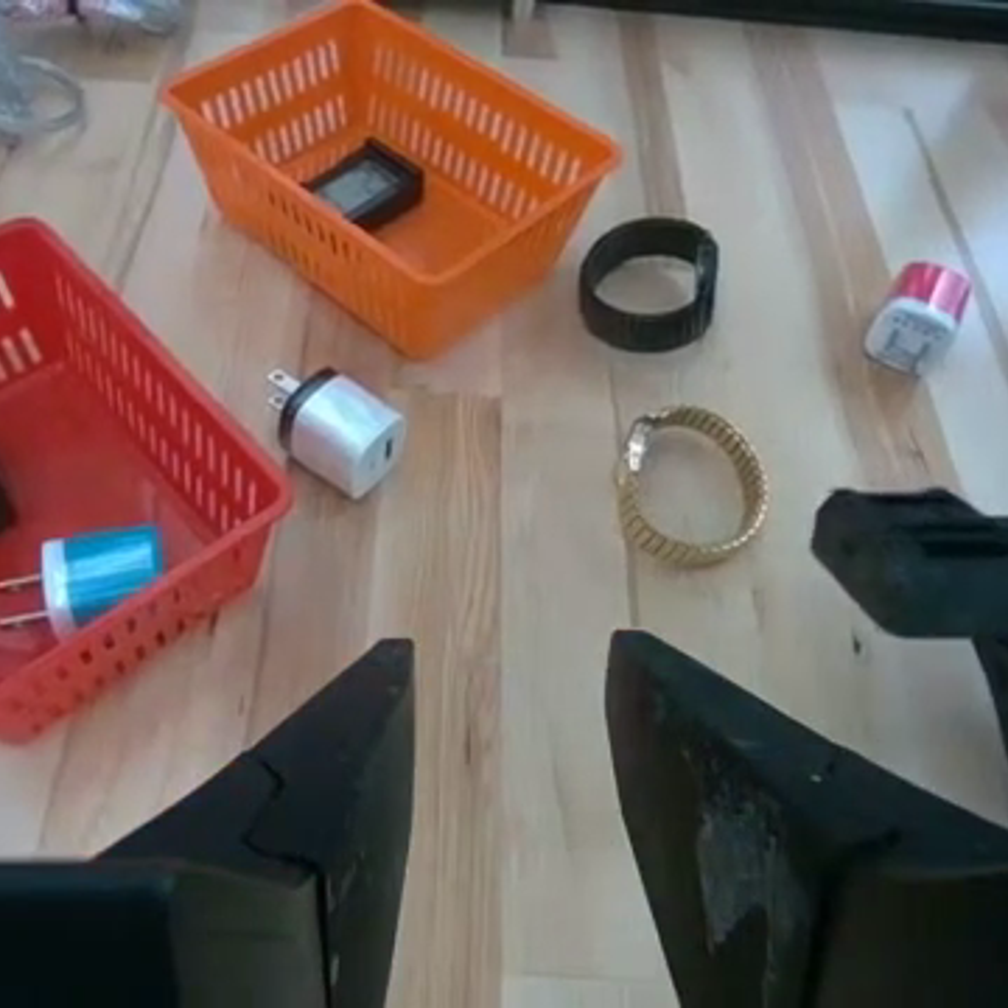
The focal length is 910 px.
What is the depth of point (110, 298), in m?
0.292
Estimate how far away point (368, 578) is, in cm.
30.7
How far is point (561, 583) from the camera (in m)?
0.311
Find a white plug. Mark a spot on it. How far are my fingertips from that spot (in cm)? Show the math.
Where the fingertips would meet: pixel (521, 670), depth: about 11.0 cm
White plug: pixel (340, 429), depth: about 30.3 cm
Forward = object depth - fingertip depth = 30.3 - 11.0 = 19.3 cm
Right of the fingertips: about -4.3 cm
Down from the fingertips: about -4.7 cm
Distance = sqrt(forward^2 + right^2 + down^2) = sqrt(19.3^2 + (-4.3)^2 + (-4.7)^2) = 20.3 cm
